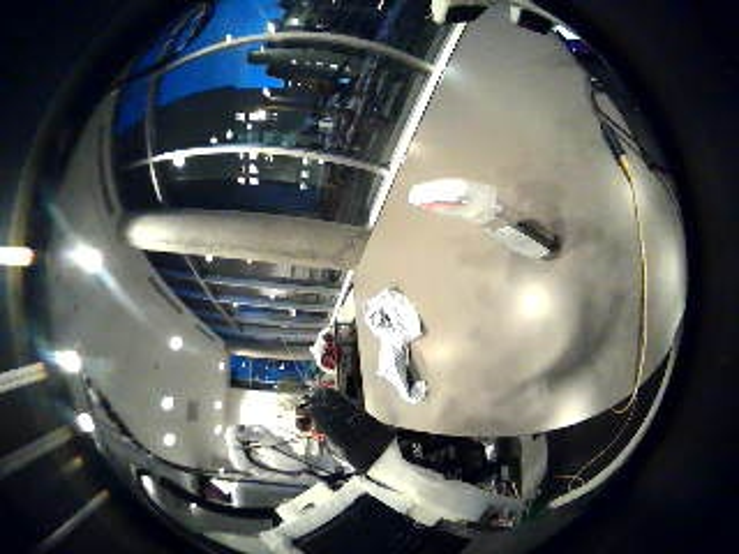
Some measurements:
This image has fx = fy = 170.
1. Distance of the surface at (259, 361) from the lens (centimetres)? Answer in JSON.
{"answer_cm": 544.2}
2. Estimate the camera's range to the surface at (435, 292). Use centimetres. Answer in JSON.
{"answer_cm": 46.7}
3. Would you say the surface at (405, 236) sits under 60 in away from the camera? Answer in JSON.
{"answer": true}
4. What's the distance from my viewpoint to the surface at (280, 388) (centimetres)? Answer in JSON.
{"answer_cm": 506.5}
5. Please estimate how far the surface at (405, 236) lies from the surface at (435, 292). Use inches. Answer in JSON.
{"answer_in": 10.7}
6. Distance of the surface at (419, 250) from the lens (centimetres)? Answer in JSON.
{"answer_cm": 56.2}
